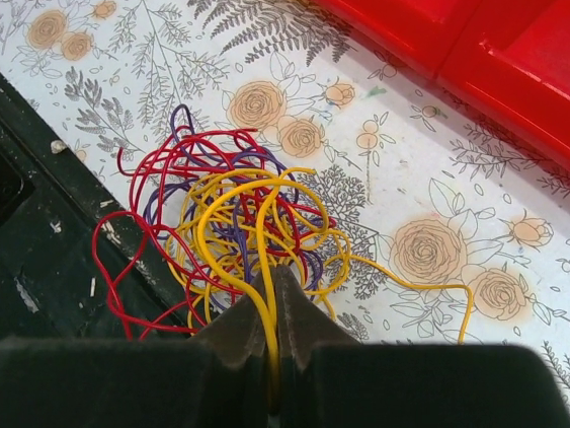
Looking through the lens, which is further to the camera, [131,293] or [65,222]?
[65,222]

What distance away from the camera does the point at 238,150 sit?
26.1 centimetres

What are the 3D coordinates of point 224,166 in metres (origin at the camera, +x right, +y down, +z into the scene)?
(-0.037, -0.028, 0.242)

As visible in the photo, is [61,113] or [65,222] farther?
[61,113]

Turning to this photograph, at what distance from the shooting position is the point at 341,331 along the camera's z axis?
8.7cm

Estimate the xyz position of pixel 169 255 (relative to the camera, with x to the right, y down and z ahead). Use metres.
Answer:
(-0.072, 0.026, 0.247)

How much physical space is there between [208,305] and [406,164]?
14.4cm

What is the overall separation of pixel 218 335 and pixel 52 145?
0.977 ft

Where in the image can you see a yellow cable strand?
(265,235)

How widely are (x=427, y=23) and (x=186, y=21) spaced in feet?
0.611

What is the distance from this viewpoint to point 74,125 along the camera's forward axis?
0.998ft

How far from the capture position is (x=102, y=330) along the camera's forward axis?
254 mm

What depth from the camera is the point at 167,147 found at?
0.270m

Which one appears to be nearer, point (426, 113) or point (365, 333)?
point (365, 333)

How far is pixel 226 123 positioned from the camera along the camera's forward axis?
0.276m

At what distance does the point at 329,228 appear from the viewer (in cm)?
23.5

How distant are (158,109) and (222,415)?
0.924 feet

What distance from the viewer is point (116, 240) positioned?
27.8cm
